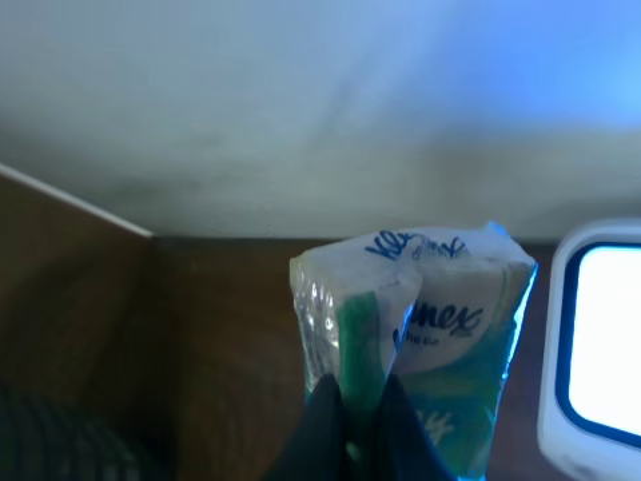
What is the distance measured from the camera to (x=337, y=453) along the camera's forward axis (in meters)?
0.066

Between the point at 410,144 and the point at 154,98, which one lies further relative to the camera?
the point at 154,98

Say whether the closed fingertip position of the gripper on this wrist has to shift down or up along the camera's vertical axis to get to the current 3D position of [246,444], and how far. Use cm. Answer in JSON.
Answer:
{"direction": "down", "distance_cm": 16.1}

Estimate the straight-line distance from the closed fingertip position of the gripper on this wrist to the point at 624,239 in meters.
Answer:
0.158

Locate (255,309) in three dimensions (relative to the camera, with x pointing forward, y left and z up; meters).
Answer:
(0.508, 0.073, -0.079)

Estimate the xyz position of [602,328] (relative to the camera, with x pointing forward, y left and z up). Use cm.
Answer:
(18.3, -12.7, -3.9)

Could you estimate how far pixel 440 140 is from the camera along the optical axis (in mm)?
253

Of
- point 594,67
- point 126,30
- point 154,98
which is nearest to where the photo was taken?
point 594,67

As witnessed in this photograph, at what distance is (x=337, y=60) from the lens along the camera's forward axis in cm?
22.2

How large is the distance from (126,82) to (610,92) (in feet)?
1.011

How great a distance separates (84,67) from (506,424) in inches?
14.98

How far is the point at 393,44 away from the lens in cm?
19.9

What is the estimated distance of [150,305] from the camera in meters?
0.708

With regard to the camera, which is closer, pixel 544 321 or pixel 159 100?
pixel 544 321

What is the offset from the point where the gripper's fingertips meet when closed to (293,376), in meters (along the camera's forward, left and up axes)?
(0.324, 0.033, -0.095)

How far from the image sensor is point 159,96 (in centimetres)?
32.5

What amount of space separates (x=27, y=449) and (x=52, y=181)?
0.443 meters

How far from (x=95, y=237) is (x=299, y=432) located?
818 mm

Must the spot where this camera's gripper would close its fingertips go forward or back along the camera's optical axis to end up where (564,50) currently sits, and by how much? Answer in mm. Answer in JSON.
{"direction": "forward", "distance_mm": 72}

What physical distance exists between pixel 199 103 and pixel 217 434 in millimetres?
333

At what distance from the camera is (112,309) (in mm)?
803

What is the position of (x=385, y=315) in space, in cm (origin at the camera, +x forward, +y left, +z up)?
(8.4, -1.3, -1.5)

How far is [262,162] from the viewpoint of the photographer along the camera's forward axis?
0.368m

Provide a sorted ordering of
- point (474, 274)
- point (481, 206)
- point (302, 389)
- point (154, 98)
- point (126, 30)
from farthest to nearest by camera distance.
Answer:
point (302, 389) → point (154, 98) → point (481, 206) → point (126, 30) → point (474, 274)

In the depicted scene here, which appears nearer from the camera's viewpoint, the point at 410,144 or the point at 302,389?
the point at 410,144

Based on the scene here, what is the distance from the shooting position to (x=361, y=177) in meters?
0.332

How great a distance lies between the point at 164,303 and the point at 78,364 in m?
0.236
